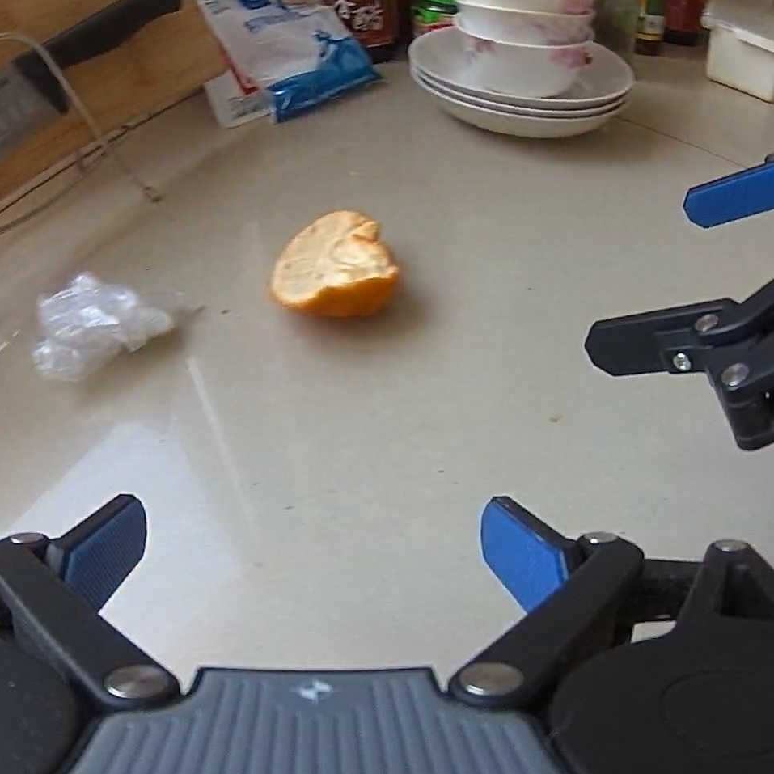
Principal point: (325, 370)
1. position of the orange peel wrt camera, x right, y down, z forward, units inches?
(0.4, -1.6, 11.2)
